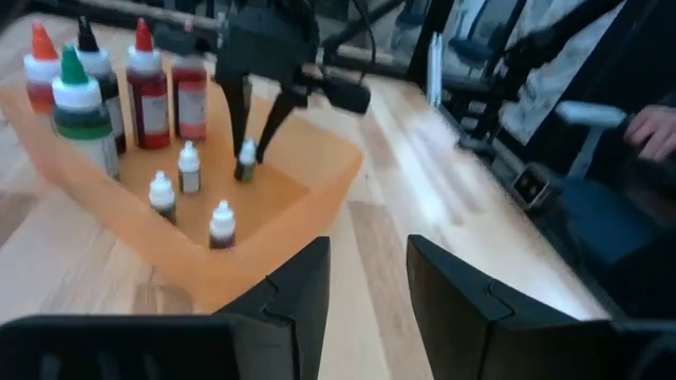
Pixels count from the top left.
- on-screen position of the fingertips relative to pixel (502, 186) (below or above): below
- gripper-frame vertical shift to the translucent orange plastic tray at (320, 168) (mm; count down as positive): 44
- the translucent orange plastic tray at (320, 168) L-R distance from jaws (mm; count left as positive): 32
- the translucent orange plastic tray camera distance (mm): 366
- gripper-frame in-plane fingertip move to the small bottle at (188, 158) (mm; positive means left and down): 148, 20
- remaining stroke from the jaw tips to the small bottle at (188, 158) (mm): 202
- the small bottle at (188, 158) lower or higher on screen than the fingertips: higher
